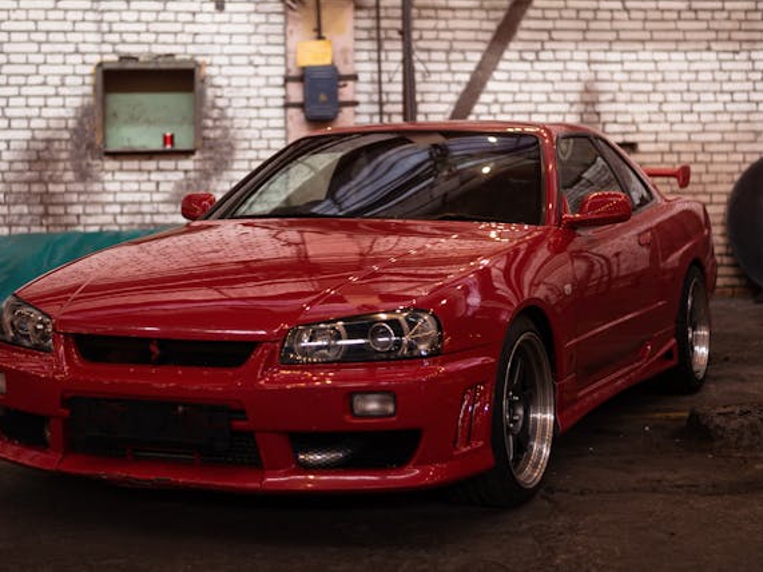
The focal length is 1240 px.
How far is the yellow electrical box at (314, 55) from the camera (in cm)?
1063.3
